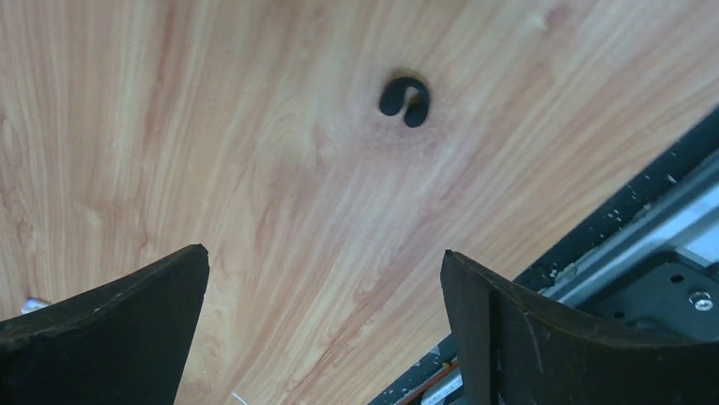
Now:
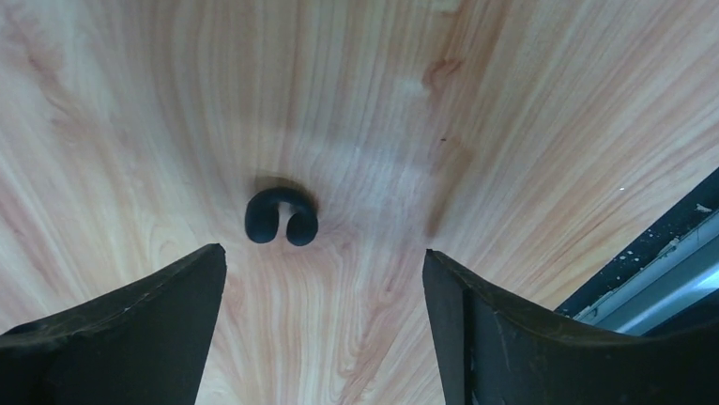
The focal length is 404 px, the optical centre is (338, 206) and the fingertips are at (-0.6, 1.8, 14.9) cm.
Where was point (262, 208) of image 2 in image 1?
[399, 87]
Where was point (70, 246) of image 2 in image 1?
[197, 104]
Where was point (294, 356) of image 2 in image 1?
[324, 268]
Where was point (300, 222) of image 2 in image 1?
[419, 106]
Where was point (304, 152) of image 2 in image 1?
[445, 53]
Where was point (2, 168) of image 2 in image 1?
[198, 14]
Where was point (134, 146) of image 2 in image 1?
[322, 19]
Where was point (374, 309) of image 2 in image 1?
[423, 218]
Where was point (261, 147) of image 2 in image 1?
[416, 43]
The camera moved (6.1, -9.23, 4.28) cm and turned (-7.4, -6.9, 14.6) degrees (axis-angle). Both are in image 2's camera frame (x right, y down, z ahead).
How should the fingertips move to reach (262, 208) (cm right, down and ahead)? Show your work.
Same point in image 1: (399, 87)
Lens distortion: small
Without the rotation = (399, 87) rotated by (7.4, 6.9, -14.6) degrees = (412, 6)
Parallax in y = 6 − 208 = -202 px
Pixels from centre = 6 − 206 = -200 px
Depth = (focal length × move down − pixels from centre × move ahead) ÷ parallax = (404 × (-9.23) − (-200) × 4.28) ÷ (-202) = (-3728.92 − (-856)) ÷ (-202) = -2872.92 ÷ (-202) = 14.2 cm
Right of the camera = (x − centre x) × depth ÷ focal length = (262 − 338) × 14.2 ÷ 404 = -2.7 cm
Down from the camera = (y − centre y) × depth ÷ focal length = (208 − 206) × 14.2 ÷ 404 = 0.1 cm
From the fingertips = (right, down, depth) − fingertips = (-2.7, 0.1, 14.2) − (-0.6, 1.8, 14.9) = (-2.1, -1.7, -0.7) cm
Would the fingertips close on that exact spot? maybe
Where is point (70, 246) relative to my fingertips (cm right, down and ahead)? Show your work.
Same point in image 1: (197, 104)
Lens distortion: small
Without the rotation = (197, 104) rotated by (7.4, 6.9, -14.6) degrees = (218, 85)
Parallax in y = 85 − 246 = -161 px
Pixels from centre = 85 − 206 = -121 px
Depth = (focal length × move down − pixels from centre × move ahead) ÷ parallax = (404 × (-9.23) − (-121) × 4.28) ÷ (-161) = (-3728.92 − (-517.88)) ÷ (-161) = -3211.04 ÷ (-161) = 19.9 cm
Right of the camera = (x − centre x) × depth ÷ focal length = (70 − 338) × 19.9 ÷ 404 = -13.2 cm
Down from the camera = (y − centre y) × depth ÷ focal length = (246 − 206) × 19.9 ÷ 404 = 2.0 cm
From the fingertips = (right, down, depth) − fingertips = (-13.2, 2.0, 19.9) − (-0.6, 1.8, 14.9) = (-12.6, 0.2, 5.0) cm
Would the fingertips close on that exact spot? no
